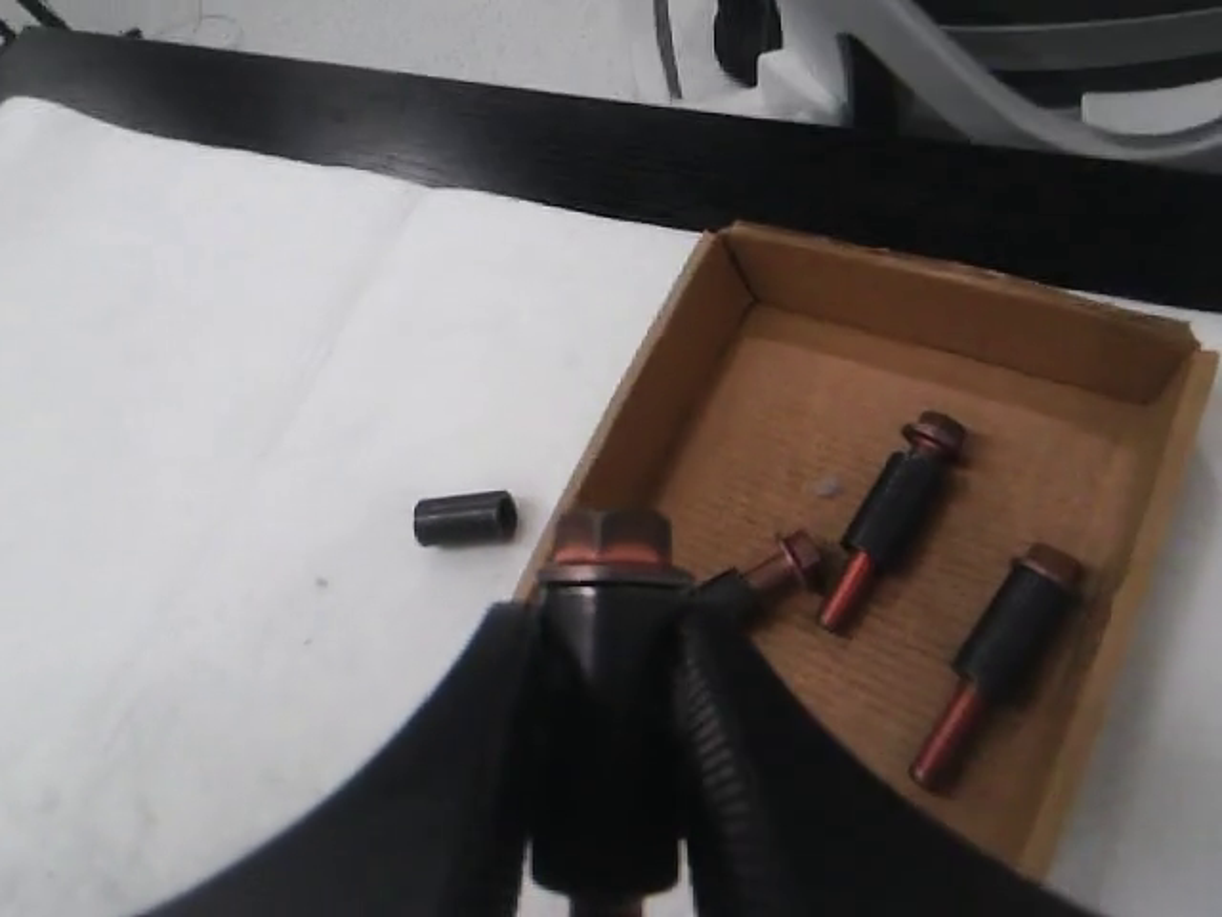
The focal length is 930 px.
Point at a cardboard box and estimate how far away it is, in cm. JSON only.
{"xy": [787, 362], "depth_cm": 33.9}
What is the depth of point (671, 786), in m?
0.103
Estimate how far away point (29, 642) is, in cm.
40.0
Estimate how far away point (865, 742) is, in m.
0.274
